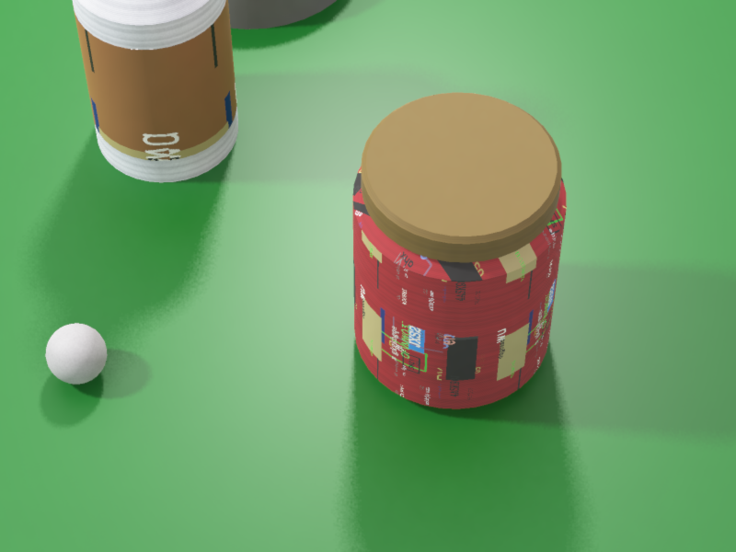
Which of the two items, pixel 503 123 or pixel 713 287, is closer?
pixel 503 123

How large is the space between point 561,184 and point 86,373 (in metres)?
0.21

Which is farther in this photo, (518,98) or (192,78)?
(518,98)

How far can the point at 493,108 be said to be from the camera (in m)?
0.70

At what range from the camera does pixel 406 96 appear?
859 millimetres

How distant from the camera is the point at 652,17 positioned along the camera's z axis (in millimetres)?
891

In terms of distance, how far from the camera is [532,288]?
69.6 centimetres

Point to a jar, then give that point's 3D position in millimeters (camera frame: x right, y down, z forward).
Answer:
(456, 248), at (33, -10, 666)

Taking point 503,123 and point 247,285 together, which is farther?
point 247,285

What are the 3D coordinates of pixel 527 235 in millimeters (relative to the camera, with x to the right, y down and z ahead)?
(59, -15, 672)

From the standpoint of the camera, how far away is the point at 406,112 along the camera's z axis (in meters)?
0.70

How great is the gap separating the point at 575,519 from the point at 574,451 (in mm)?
32

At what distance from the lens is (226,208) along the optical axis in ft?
2.68

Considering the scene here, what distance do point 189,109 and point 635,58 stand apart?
22.5cm

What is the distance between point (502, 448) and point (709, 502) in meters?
0.09

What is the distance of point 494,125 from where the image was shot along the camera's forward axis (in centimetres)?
69.6

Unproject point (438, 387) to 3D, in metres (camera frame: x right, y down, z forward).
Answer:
(0.029, 0.045, 0.733)

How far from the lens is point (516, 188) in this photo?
0.68 m
